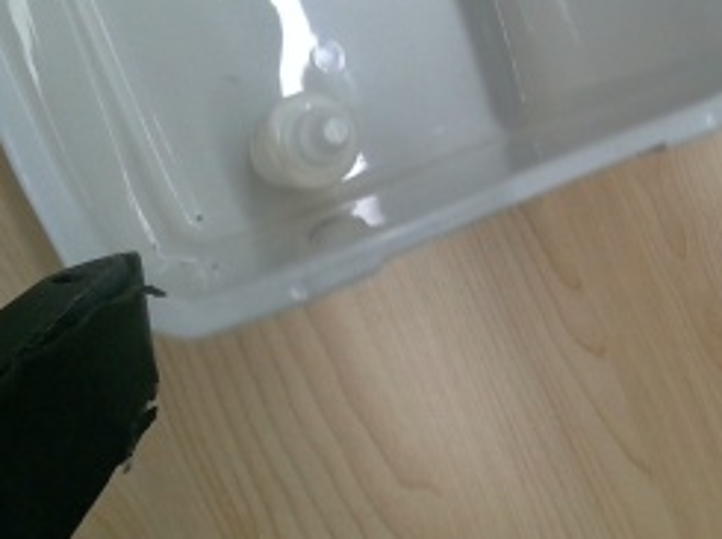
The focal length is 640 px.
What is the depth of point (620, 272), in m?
0.29
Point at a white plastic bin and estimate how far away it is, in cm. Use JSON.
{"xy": [69, 219], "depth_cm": 11.1}
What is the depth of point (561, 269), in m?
0.28
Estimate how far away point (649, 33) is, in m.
0.20
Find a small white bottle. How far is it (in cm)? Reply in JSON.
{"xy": [299, 145], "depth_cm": 23.8}
